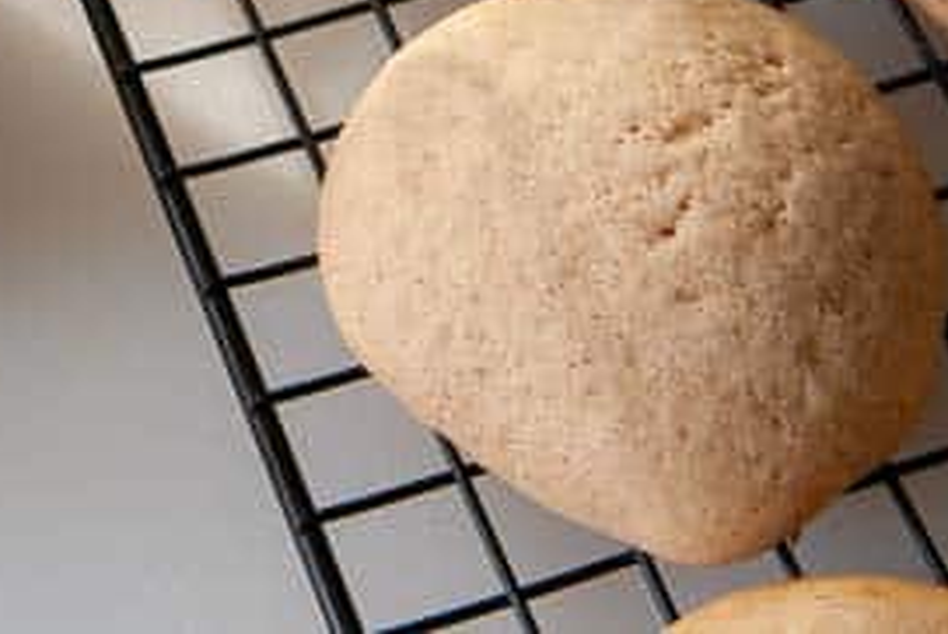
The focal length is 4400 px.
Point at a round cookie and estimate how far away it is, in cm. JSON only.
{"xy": [641, 260], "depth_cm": 49.9}
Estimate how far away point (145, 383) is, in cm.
53.5
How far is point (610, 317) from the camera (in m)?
0.497
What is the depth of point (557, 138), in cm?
50.9
